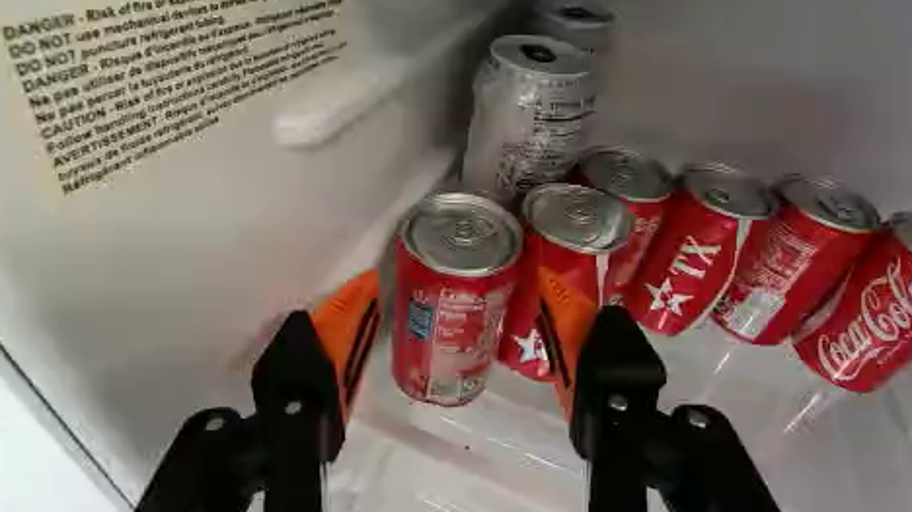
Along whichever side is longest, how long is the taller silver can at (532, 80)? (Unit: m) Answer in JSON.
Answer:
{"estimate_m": 0.088}
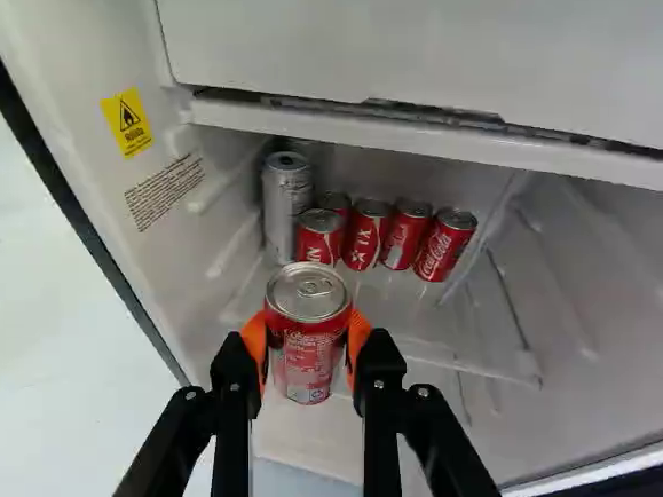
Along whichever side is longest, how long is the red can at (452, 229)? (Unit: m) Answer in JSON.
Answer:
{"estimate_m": 0.107}
